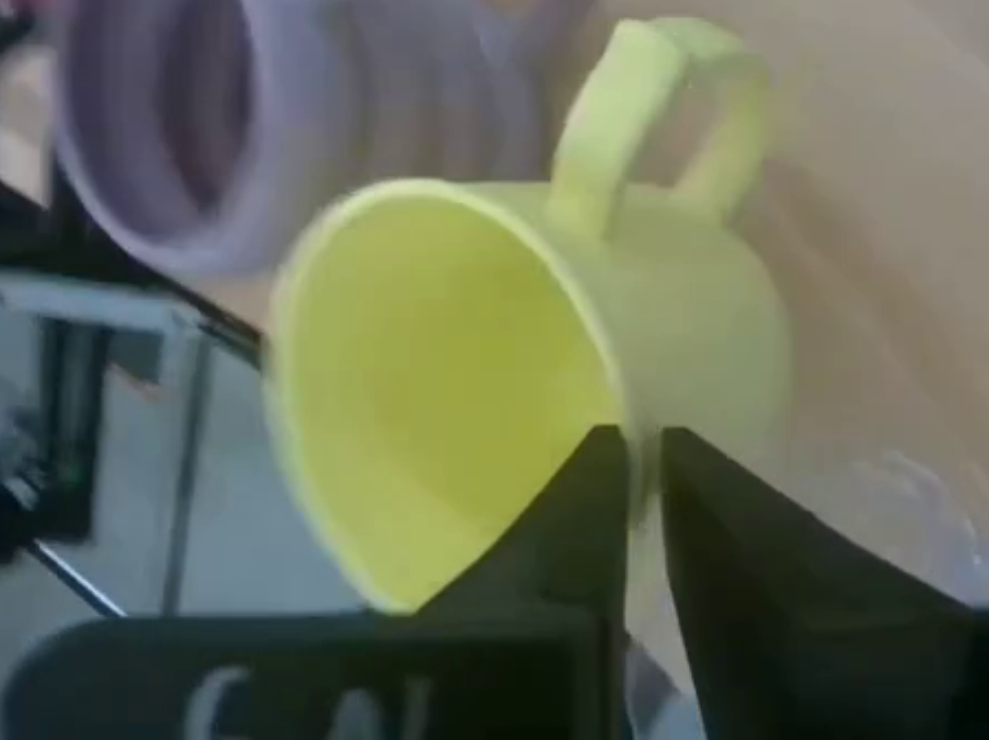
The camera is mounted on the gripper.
> For a student exercise: find the displacement, in the gripper frame, from the fingertips to the handle near (661,49).
0.2 centimeters to the right, 5.9 centimeters up and 2.3 centimeters forward
> Where does the yellow-green mug sit laterally compared with the fingertips?
3.4 centimeters to the left
> In the direction the fingers point, how far is the yellow-green mug ahead of the jaws?
5.5 centimeters
